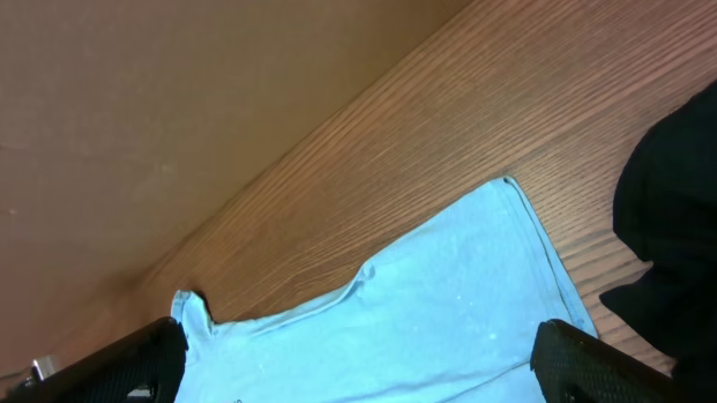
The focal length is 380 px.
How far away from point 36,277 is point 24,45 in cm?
40.9

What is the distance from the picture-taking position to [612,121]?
306 mm

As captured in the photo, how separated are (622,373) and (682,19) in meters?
0.350

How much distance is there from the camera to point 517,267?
33.2 cm

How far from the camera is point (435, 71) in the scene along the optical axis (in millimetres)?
398

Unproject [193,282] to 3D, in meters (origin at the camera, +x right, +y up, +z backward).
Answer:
(-0.256, -0.125, -0.579)

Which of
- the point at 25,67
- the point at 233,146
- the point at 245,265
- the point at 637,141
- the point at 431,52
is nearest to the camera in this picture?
the point at 25,67

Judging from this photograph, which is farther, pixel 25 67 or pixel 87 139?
pixel 87 139

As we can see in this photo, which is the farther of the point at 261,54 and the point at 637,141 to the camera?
the point at 261,54

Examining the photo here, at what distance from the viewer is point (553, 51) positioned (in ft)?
1.105

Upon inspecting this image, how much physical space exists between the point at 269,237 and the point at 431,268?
230mm

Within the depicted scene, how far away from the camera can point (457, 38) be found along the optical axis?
1.278ft

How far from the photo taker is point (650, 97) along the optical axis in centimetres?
29.4

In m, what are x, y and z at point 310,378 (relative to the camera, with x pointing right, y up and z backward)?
(-0.057, -0.207, -0.438)

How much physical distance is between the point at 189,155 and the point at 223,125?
0.195ft

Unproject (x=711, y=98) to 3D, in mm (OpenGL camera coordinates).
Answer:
(241, 70, -253)

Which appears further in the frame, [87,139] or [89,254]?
[89,254]

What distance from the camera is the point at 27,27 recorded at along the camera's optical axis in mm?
244

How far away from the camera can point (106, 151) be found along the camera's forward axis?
36.7cm

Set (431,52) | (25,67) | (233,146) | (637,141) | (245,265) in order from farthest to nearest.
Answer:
(245,265), (233,146), (431,52), (637,141), (25,67)

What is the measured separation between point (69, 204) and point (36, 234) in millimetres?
69

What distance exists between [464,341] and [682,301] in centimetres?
16.7

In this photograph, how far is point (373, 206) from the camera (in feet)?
1.379
